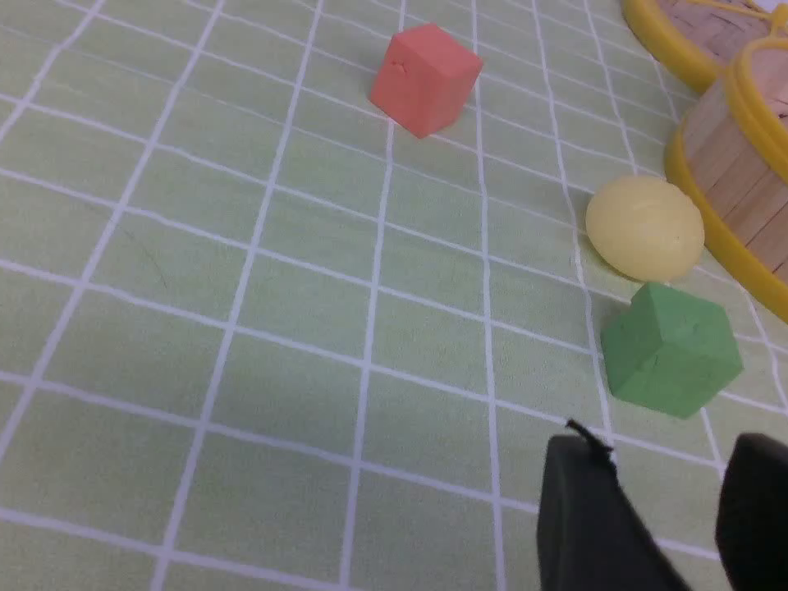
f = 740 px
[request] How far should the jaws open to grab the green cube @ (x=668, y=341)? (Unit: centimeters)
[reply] 5.2
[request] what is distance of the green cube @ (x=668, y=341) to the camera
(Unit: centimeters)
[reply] 26.8
